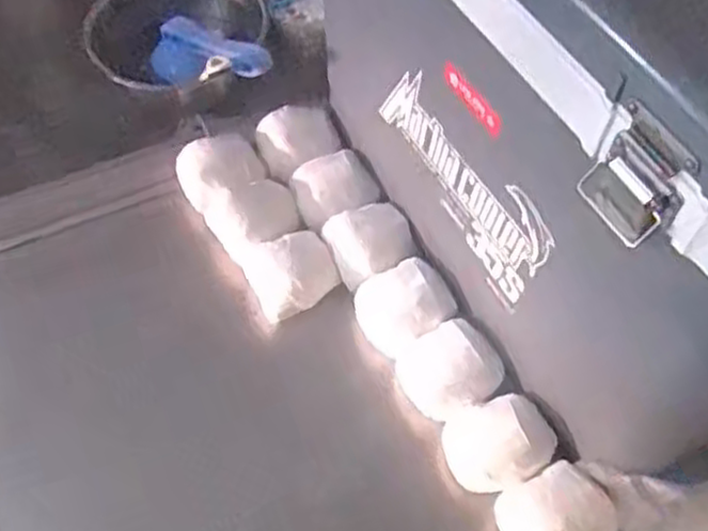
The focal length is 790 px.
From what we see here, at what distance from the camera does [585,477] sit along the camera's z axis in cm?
60.6

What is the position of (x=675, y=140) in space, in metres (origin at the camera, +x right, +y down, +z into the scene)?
(0.151, -0.059, 0.380)

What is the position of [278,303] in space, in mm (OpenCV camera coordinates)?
(-67, 34, 701)

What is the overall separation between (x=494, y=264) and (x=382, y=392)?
0.557 ft

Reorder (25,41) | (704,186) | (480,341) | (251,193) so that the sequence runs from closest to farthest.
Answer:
1. (704,186)
2. (480,341)
3. (251,193)
4. (25,41)

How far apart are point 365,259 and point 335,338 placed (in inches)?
3.14

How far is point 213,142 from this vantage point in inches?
30.04

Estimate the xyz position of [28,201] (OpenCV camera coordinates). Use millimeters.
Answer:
(-329, -65, 786)

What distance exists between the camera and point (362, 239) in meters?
0.714

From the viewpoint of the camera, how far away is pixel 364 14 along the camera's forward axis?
0.663 m

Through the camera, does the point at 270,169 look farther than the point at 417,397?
Yes

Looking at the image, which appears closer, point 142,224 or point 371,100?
point 371,100

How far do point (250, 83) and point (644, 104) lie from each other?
1.726ft

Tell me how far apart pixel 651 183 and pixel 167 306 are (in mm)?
503

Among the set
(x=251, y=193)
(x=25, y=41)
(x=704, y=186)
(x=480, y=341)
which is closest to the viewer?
(x=704, y=186)

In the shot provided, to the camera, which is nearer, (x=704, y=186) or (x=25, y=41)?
(x=704, y=186)

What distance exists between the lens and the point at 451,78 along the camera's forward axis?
533mm

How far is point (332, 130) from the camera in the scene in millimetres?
782

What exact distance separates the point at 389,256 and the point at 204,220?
0.192 meters

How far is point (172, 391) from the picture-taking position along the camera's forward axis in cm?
72.5

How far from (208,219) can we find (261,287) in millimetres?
92

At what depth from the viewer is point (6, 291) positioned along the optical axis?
0.752 m

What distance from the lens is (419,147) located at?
2.055 feet
